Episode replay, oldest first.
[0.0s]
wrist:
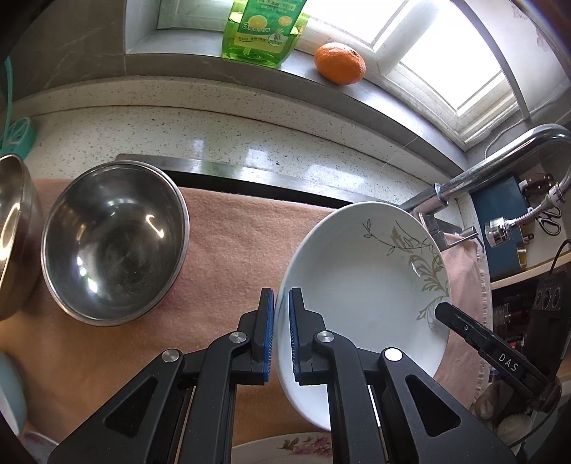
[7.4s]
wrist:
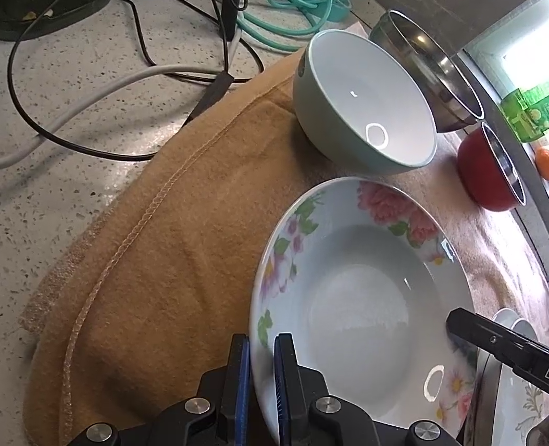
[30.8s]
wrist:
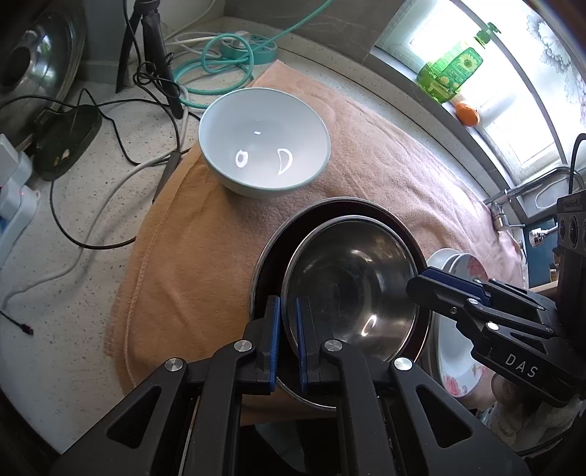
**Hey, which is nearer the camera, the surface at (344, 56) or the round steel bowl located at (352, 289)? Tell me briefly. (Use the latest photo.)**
The round steel bowl located at (352, 289), it seems.

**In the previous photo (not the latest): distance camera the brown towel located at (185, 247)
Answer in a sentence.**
It's about 5.9 in away.

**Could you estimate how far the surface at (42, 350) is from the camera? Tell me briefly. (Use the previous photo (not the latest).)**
Approximately 4.1 in.

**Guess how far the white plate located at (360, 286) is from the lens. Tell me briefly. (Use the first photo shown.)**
Close to 6.7 in.

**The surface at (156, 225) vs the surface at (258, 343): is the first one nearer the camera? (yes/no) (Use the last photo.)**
No.

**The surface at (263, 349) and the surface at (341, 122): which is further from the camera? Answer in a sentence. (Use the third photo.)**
The surface at (341, 122), it's more distant.

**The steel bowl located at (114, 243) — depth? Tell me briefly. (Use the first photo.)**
5.2 in or so.

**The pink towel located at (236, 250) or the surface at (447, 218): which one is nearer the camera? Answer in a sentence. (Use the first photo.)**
It's the pink towel located at (236, 250).

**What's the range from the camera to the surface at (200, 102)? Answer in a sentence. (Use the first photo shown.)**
It's roughly 9.8 in from the lens.

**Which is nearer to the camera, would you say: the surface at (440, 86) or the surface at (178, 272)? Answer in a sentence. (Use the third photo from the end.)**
The surface at (178, 272) sits closer.

